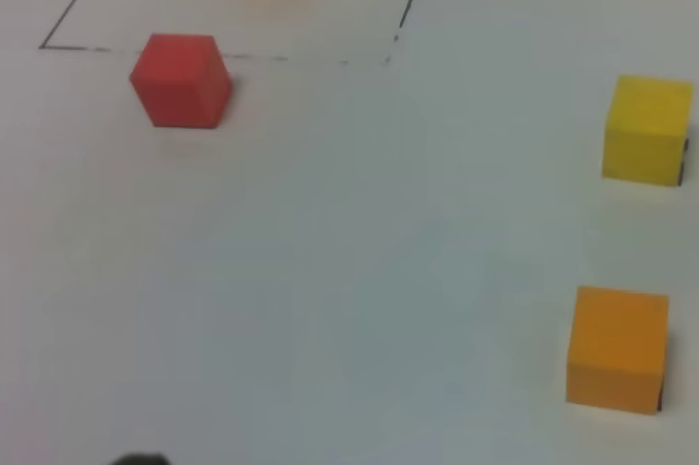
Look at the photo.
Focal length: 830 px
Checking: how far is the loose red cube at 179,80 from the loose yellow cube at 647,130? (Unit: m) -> 0.250 m
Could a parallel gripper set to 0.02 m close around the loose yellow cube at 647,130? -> No
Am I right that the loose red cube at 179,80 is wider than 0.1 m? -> No
